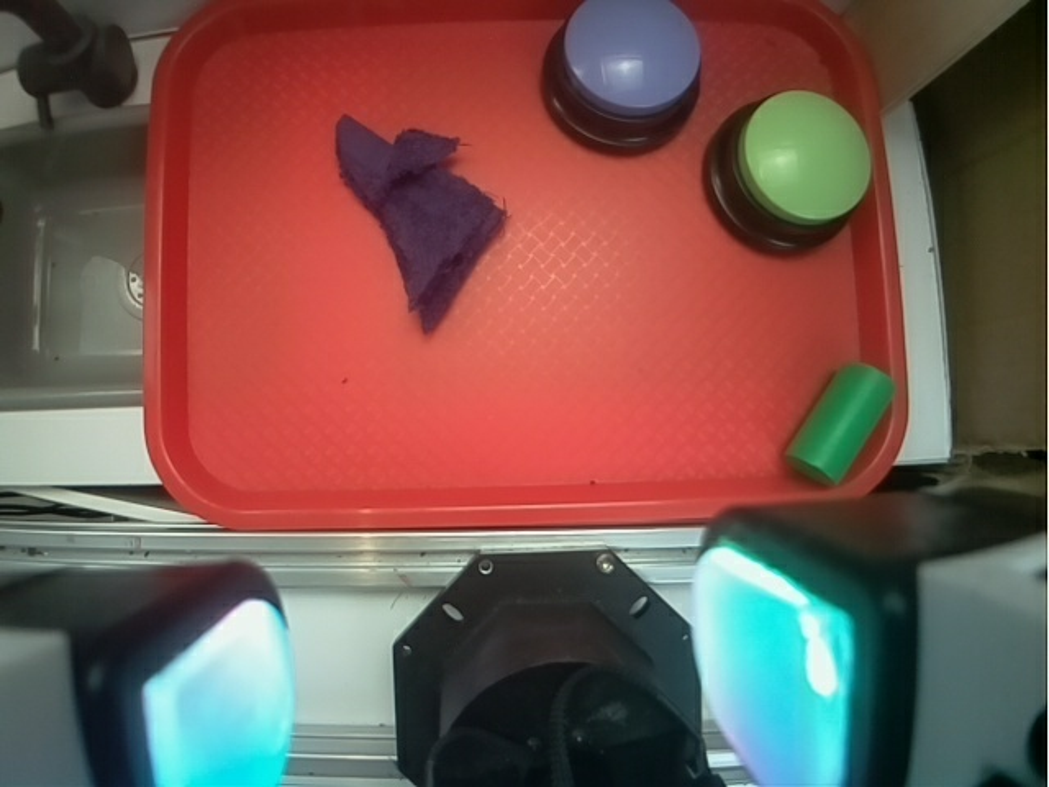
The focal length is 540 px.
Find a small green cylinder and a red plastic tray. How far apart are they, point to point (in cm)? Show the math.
Small green cylinder: at (838, 423), depth ≈ 27.5 cm
Red plastic tray: at (540, 459), depth ≈ 29.0 cm
Gap across the image ≈ 15.7 cm
Depth gap = 29.0 - 27.5 = 1.5 cm
Distance = √(gap across the image² + depth gap²) = √(15.7² + 1.5²) = 15.8 cm
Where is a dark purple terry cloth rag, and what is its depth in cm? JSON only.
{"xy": [418, 213], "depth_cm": 28.0}
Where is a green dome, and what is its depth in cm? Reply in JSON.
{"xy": [800, 159], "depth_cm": 27.0}
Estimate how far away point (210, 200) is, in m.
0.291
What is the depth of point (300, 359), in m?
0.288
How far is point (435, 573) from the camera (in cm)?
28.4
